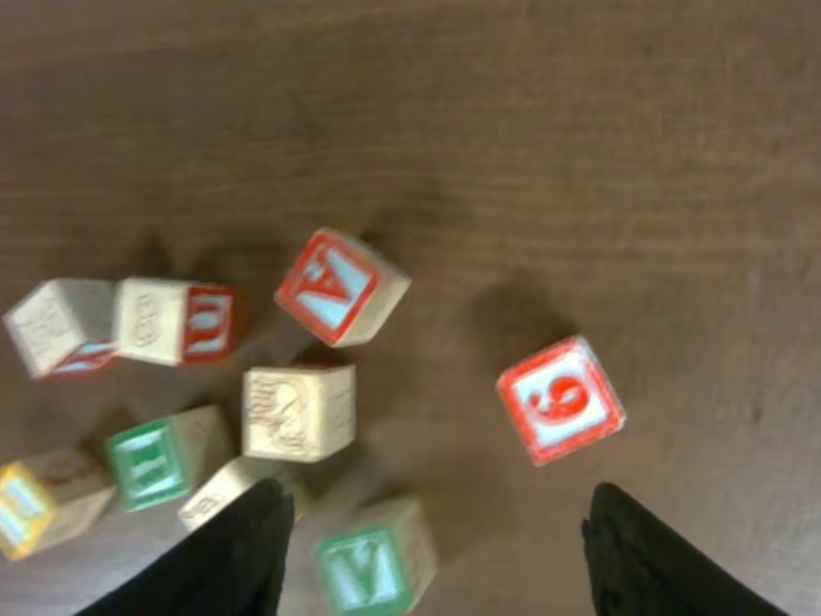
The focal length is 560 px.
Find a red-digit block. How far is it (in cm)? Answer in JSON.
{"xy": [567, 411], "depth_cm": 16.9}
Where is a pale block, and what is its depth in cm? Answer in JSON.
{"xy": [296, 399], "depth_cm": 19.4}
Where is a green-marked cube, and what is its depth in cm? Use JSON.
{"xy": [377, 562], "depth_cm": 18.5}
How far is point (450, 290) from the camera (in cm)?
21.1
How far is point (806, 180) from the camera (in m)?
0.181
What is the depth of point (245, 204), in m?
0.236
